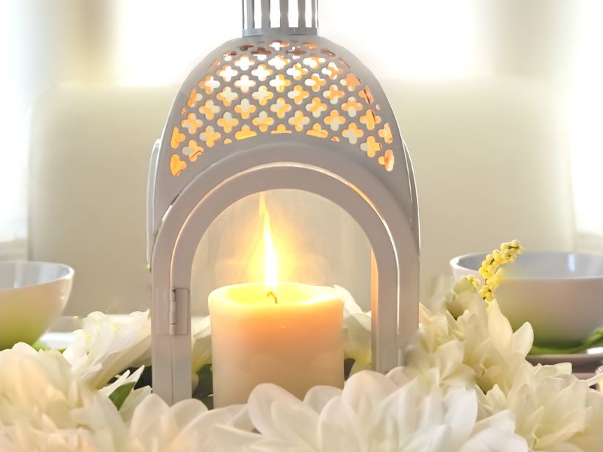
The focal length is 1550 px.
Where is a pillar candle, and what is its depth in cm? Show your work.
Pixel: (274, 339)
Endpoints: (213, 349), (341, 326)
Apparent size = √((341 - 213)² + (349 - 326)²) = 130 px
Actual size ≈ 7.9 cm
Distance = focal length × actual size / apparent size = 1550 × 7.9 / 130 = 94.2 cm
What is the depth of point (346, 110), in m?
0.951
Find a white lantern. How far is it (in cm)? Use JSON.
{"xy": [278, 143], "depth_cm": 93.4}
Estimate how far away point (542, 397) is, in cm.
88.4
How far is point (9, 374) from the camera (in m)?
0.893
